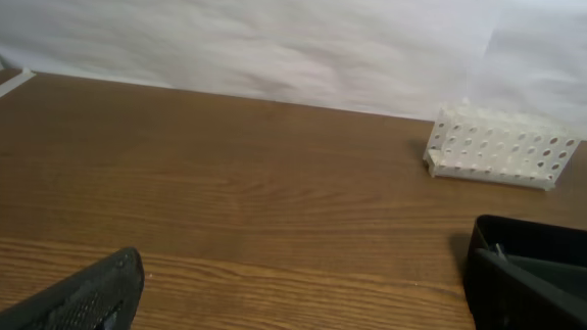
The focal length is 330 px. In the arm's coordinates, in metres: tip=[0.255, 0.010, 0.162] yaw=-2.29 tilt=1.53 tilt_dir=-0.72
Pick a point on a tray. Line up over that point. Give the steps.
Tray: pixel (553, 268)
Spot straight below the gripper: below the picture
Offset right in the picture ~ 0.273 m
Offset up in the picture ~ 0.189 m
Picture right, in the arm's axes = (cos(yaw), sin(yaw)) = (cos(-2.29), sin(-2.29)) = (-0.659, -0.752)
Picture up, in the arm's axes = (-sin(yaw), cos(yaw)) = (0.752, -0.659)
Move = offset right * picture right + offset up * picture up = 0.273 * (-0.659, -0.752) + 0.189 * (0.752, -0.659) = (-0.038, -0.330) m
New position = tip + move = (0.255, 0.010) + (-0.038, -0.330) = (0.217, -0.320) m
Distance to move = sqrt((-0.038)**2 + (-0.330)**2) = 0.332 m
Lined up before moving (within 0.02 m)? 0.332 >= 0.02, so no
